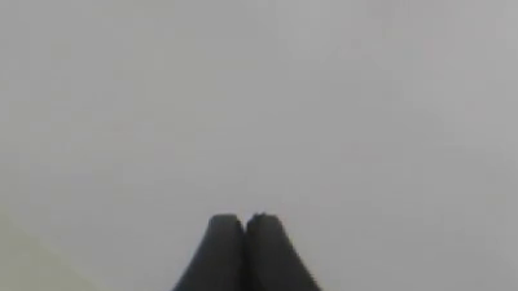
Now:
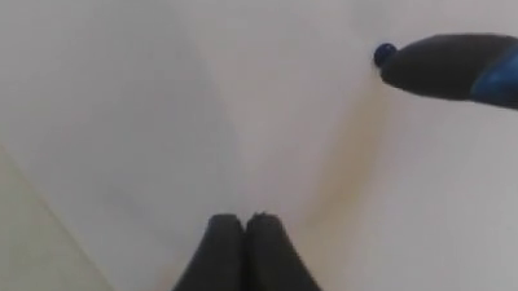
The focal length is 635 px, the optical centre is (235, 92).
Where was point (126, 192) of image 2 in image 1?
[98, 227]
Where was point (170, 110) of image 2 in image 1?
[118, 157]
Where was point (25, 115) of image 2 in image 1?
[6, 186]
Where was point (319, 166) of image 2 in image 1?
[259, 173]
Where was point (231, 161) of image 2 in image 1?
[180, 185]
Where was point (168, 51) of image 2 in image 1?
[105, 112]
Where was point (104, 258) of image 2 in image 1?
[94, 282]
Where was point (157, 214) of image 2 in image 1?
[128, 239]
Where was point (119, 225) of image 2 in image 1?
[100, 254]
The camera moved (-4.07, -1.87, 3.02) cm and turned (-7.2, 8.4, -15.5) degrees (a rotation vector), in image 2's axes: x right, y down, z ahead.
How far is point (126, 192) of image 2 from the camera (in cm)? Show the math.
Match in image 1: (98, 227)
Lens distortion: small
Corrected for the turn = (98, 227) rotated by (7.2, -8.4, 15.5) degrees = (-21, 95)
Disparity in x = -21 − 126 = -147 px
Pixels from centre = -21 − 235 = -256 px
Depth = (focal length × move right − pixels from centre × move ahead) / disparity = (635 × (-4.07) − (-256) × 3.02) / (-147) = (-2584.45 − (-773.12)) / (-147) = -1811.33 / (-147) = 12.3 cm
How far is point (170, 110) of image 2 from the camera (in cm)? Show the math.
Match in image 1: (118, 157)
Lens distortion: small
Corrected for the turn = (118, 157) rotated by (7.2, -8.4, 15.5) degrees = (17, 31)
Disparity in x = 17 − 170 = -153 px
Pixels from centre = 17 − 235 = -218 px
Depth = (focal length × move right − pixels from centre × move ahead) / disparity = (635 × (-4.07) − (-218) × 3.02) / (-153) = (-2584.45 − (-658.36)) / (-153) = -1926.09 / (-153) = 12.6 cm
